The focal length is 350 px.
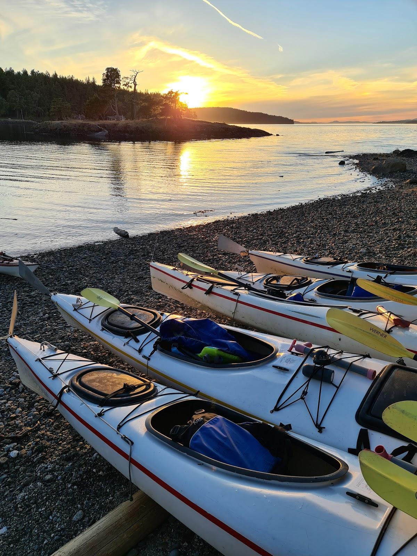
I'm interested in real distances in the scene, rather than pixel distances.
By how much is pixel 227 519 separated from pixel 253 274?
17.8 feet

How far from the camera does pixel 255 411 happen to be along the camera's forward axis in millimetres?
3912

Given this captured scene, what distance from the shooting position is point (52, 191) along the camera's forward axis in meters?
22.2

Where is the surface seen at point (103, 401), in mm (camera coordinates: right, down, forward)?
(-1167, 1367, 3863)

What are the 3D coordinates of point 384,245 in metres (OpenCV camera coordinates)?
(5.13, -0.94, 10.15)

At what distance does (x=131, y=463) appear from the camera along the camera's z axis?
3293 mm

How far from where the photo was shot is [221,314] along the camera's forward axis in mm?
7055

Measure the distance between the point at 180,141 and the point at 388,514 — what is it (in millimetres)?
76916

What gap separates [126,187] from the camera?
24.5m

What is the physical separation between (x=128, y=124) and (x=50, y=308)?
251 ft

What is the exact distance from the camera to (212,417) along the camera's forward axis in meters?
3.30

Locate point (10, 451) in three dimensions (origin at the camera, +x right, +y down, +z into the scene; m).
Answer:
(-2.30, 2.02, 4.06)

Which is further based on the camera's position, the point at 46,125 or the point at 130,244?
the point at 46,125

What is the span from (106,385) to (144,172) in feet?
96.2

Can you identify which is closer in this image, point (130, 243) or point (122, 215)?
point (130, 243)

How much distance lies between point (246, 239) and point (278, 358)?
828 centimetres

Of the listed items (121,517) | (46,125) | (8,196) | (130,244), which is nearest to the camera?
(121,517)

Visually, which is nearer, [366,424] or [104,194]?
[366,424]

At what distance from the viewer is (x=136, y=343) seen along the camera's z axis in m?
5.17

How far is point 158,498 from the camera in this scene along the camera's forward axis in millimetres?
3082

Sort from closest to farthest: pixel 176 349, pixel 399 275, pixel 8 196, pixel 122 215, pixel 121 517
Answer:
1. pixel 121 517
2. pixel 176 349
3. pixel 399 275
4. pixel 122 215
5. pixel 8 196

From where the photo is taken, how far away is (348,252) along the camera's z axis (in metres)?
10.1

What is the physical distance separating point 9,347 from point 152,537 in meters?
3.75
